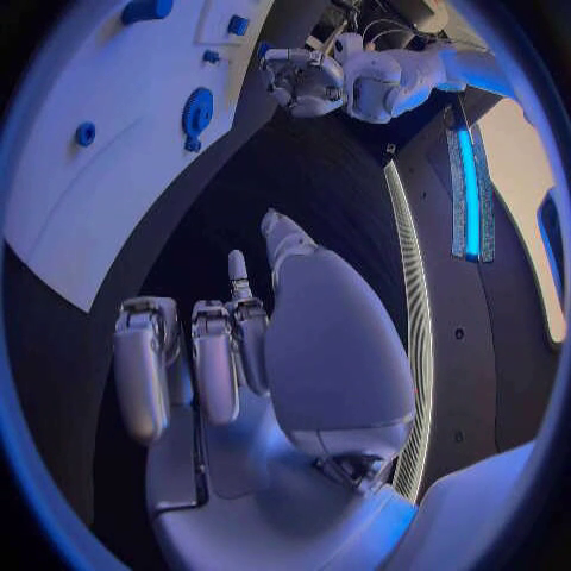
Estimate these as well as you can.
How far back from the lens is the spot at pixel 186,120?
I'd say 0.147 m.
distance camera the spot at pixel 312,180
It's about 1.031 m away.
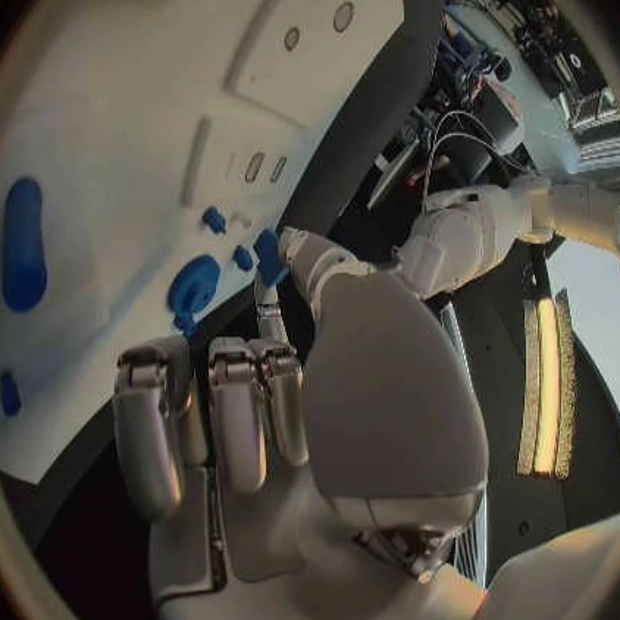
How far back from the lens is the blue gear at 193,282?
I'd say 0.168 m.
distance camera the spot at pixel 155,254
It's about 0.118 m away.
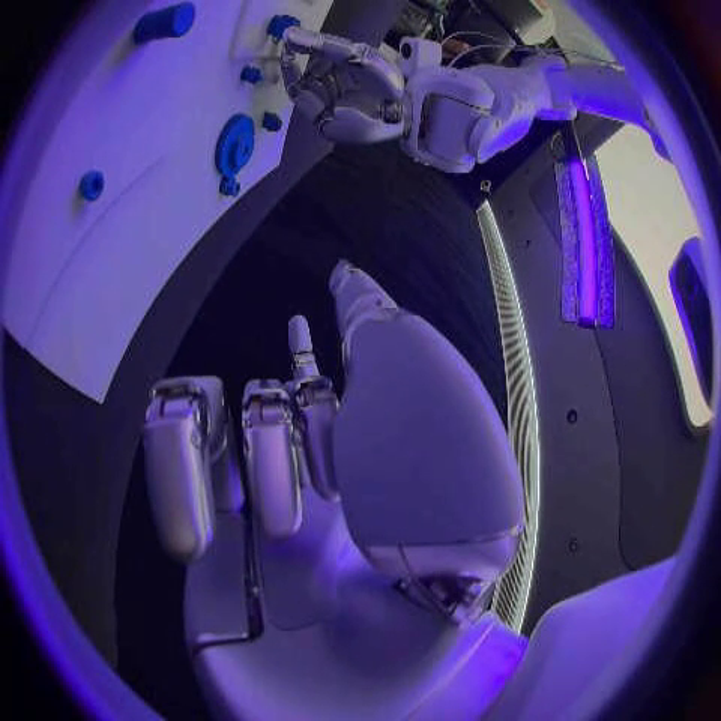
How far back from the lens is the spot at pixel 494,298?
I'd say 1.470 m.
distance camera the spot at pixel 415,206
It's about 1.272 m away.
